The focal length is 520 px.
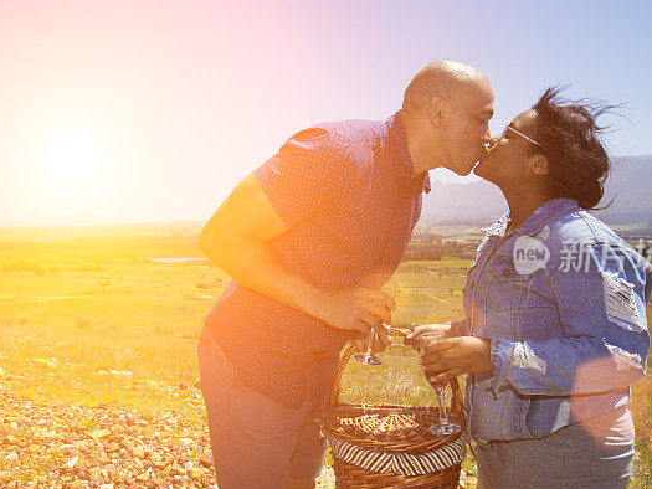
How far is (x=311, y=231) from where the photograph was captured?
79.5 inches

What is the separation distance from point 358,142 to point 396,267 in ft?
2.19

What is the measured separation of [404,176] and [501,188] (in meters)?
0.53

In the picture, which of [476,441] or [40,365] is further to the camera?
[40,365]

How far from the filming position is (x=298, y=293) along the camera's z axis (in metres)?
1.94

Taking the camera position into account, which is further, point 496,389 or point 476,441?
point 476,441

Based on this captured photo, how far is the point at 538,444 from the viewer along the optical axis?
2.11 m

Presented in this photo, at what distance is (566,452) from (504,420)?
241mm

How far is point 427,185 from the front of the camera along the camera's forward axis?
7.94 ft

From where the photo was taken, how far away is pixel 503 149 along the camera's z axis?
2.28 metres

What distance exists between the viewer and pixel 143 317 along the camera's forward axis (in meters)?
34.6

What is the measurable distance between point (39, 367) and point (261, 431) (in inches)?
321

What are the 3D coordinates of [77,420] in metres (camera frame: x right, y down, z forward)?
(-2.98, 2.11, 6.05)

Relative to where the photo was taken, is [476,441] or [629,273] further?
[476,441]

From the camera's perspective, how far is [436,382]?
7.30 feet

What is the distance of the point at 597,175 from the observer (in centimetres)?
229

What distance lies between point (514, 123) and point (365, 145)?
753mm

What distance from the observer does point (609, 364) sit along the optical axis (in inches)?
75.1

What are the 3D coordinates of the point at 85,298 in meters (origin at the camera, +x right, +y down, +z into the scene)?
(-20.48, 4.58, 43.09)

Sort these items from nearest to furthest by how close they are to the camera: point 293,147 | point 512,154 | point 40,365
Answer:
point 293,147
point 512,154
point 40,365

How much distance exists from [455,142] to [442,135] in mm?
58

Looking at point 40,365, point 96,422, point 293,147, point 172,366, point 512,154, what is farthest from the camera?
point 172,366

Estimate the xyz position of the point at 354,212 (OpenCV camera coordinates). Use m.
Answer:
(0.11, -0.12, 2.02)
